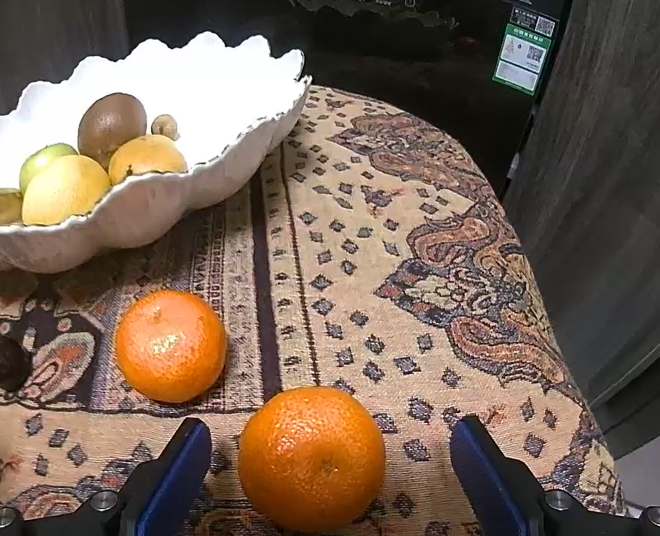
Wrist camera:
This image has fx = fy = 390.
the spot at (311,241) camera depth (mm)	214
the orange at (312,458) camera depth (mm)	99
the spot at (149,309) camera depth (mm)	136
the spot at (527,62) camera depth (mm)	305
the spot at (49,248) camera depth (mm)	139
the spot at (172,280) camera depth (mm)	192
